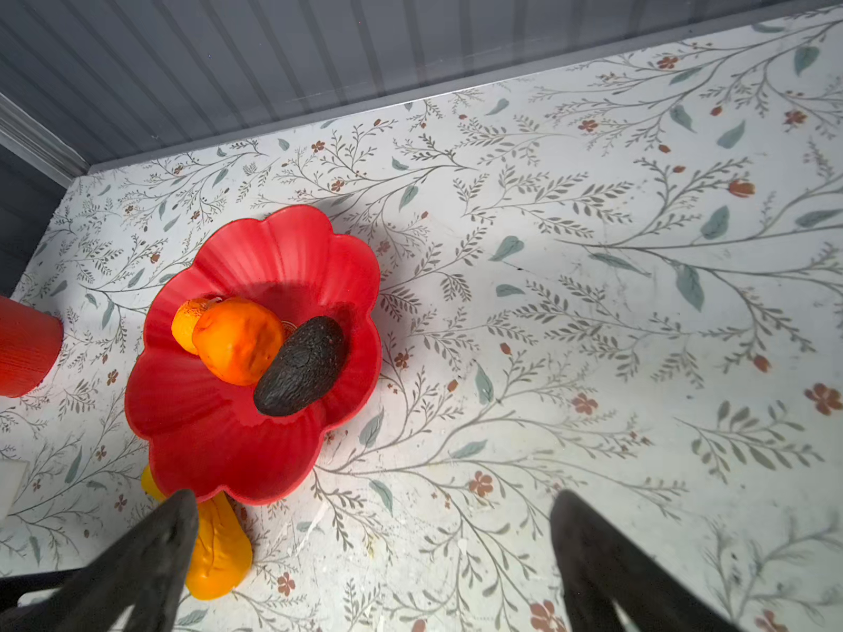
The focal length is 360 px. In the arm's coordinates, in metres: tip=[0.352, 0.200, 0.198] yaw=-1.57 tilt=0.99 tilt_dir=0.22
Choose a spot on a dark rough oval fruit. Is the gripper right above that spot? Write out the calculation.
Dark rough oval fruit: at (303, 372)
Where the gripper would land: (453, 508)
Offset right in the image ≈ -0.102 m
Offset up in the image ≈ 0.090 m
Image right, in the arm's axes = (cos(yaw), sin(yaw)) = (cos(-1.57), sin(-1.57)) = (0.001, -1.000)
Image up, in the arm's axes = (-sin(yaw), cos(yaw)) = (1.000, 0.001)
Move = offset right × image right + offset up × image up = -0.102 × (0.001, -1.000) + 0.090 × (1.000, 0.001) = (0.090, 0.102) m
Goal = tip + move = (0.352, 0.200) + (0.090, 0.102) = (0.442, 0.302) m
Distance to move = √(0.090² + 0.102²) = 0.136 m
Lined up (within 0.02 m)? 0.136 ≥ 0.02, so no
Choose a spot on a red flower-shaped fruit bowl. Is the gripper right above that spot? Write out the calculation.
Red flower-shaped fruit bowl: at (278, 262)
Where the gripper would land: (453, 508)
Offset right in the image ≈ -0.154 m
Offset up in the image ≈ 0.215 m
Image right, in the arm's axes = (cos(yaw), sin(yaw)) = (cos(-1.57), sin(-1.57)) = (0.001, -1.000)
Image up, in the arm's axes = (-sin(yaw), cos(yaw)) = (1.000, 0.001)
Move = offset right × image right + offset up × image up = -0.154 × (0.001, -1.000) + 0.215 × (1.000, 0.001) = (0.215, 0.154) m
Goal = tip + move = (0.352, 0.200) + (0.215, 0.154) = (0.567, 0.354) m
Distance to move = √(0.215² + 0.154²) = 0.264 m
Lined up (within 0.02 m)? 0.264 ≥ 0.02, so no
